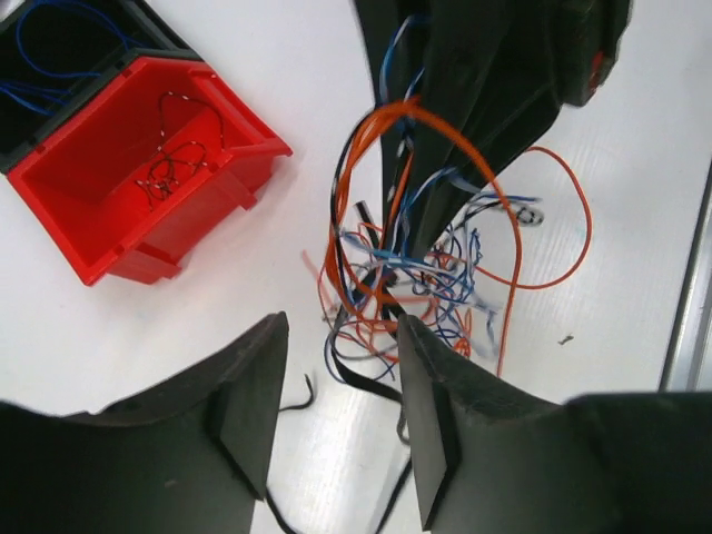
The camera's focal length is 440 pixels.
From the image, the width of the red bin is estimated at 7.2in.
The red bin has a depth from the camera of 15.7in.
